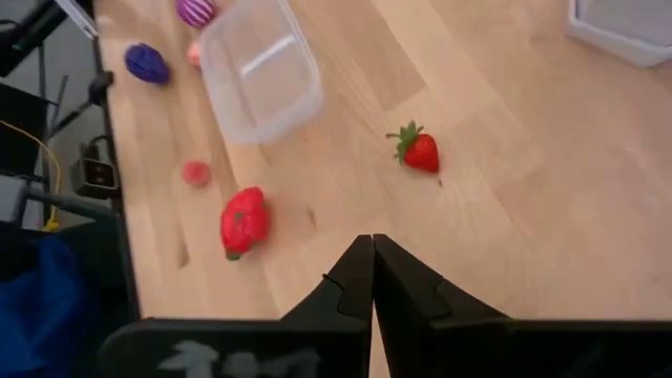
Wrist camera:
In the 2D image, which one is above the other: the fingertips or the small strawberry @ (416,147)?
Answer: The small strawberry @ (416,147).
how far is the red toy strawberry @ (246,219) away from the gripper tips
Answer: Roughly 10 inches.
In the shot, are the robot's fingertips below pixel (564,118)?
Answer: Yes.
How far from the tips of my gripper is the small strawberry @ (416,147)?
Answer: Roughly 8 inches.
